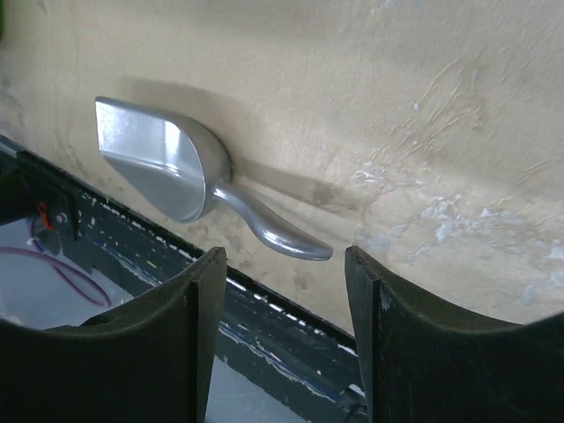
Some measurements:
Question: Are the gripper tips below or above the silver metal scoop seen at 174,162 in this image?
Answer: Below.

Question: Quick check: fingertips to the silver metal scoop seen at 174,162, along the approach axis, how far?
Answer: About 11.6 cm.

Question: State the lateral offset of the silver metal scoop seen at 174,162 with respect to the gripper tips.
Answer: Left: 8.5 cm.

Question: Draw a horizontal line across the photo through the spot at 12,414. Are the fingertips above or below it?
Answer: Above.

